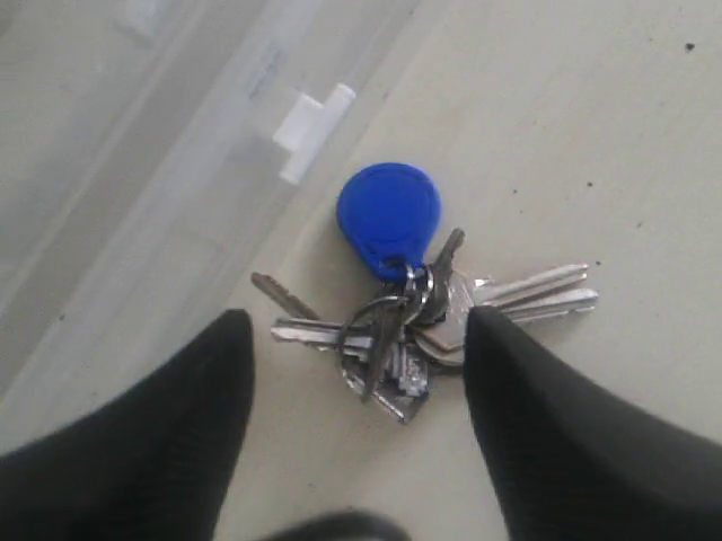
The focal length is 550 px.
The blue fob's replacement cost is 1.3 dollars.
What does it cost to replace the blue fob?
Replacing the blue fob costs 1.3 dollars.
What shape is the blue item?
Rounded teardrop
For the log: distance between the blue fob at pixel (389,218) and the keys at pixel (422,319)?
Close to 3.1 cm.
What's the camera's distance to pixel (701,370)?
Roughly 15.0 cm.
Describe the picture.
A bunch of metal keys with a blue fob lies on a pale, speckled surface beside a clear plastic object, with dark gripper fingers in the foreground.
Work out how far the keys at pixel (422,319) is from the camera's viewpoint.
About 15.9 cm.
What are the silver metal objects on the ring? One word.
Keys
